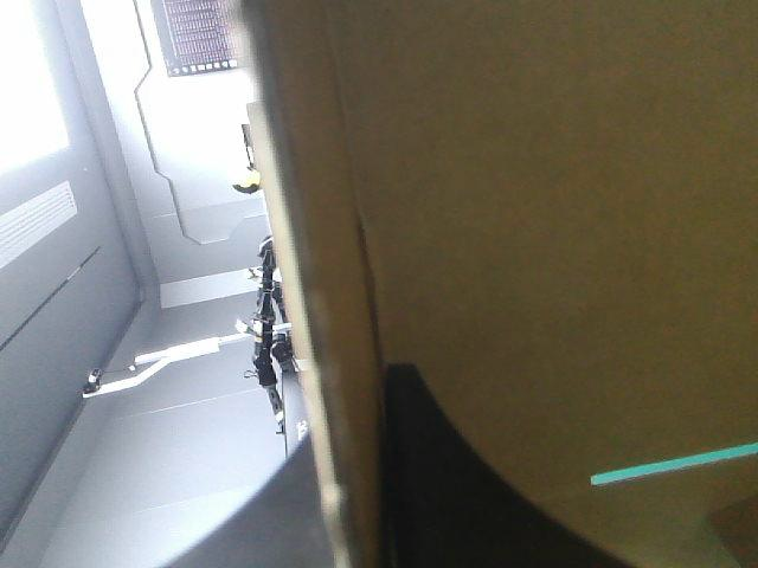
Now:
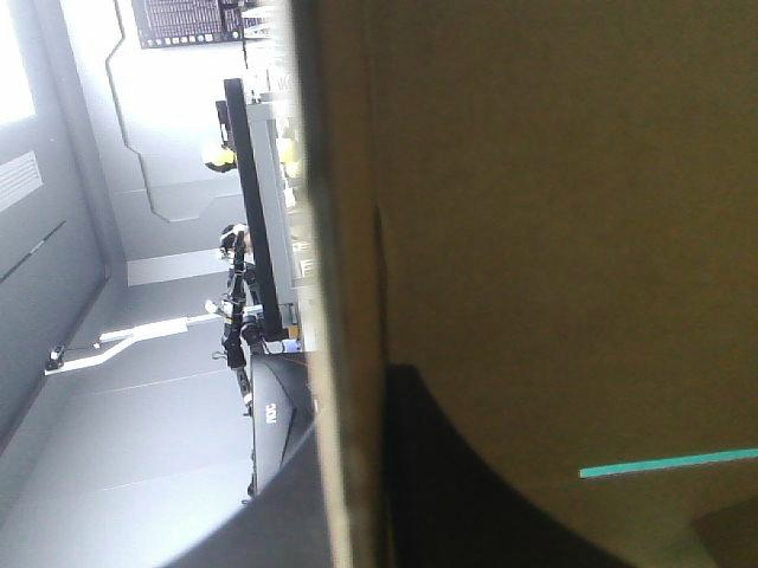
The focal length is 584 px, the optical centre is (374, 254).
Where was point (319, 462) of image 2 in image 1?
on the gripper
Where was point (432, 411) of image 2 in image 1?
on the gripper
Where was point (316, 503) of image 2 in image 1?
on the gripper
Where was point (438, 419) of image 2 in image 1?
on the gripper
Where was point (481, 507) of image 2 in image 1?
on the gripper
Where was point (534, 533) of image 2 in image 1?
on the gripper
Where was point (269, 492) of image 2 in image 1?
on the gripper
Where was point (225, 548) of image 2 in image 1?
on the gripper
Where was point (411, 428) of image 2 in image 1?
on the gripper
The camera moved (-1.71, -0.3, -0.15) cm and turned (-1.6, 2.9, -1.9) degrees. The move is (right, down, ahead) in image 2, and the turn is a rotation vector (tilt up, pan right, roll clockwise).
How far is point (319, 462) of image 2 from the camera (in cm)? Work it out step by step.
In image 1: it moves with the camera, so can't triangulate
Estimated depth ≈ 8.1 cm
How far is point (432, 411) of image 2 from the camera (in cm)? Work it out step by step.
In image 1: it moves with the camera, so can't triangulate
Estimated depth ≈ 9.6 cm
